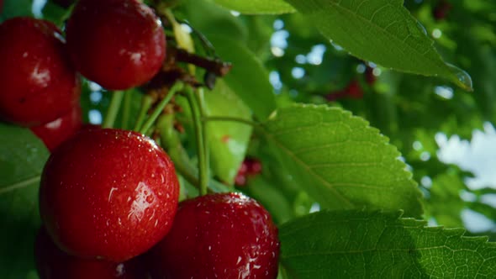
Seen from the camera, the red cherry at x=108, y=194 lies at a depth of 14.8 cm.
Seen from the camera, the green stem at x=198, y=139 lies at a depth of 18.1 cm.
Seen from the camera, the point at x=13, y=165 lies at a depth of 17.6 cm.
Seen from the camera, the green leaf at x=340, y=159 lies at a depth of 18.9 cm.
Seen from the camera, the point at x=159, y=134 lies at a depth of 19.0 cm.
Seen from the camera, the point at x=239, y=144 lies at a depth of 24.0 cm.
